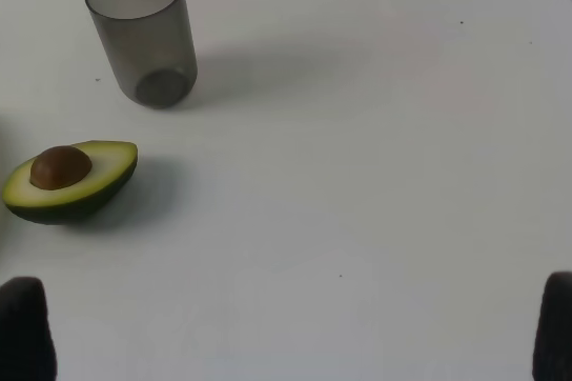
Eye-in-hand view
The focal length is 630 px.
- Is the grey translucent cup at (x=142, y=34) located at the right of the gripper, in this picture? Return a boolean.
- false
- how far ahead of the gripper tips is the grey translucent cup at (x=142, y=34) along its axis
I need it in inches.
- roughly 13.0 in
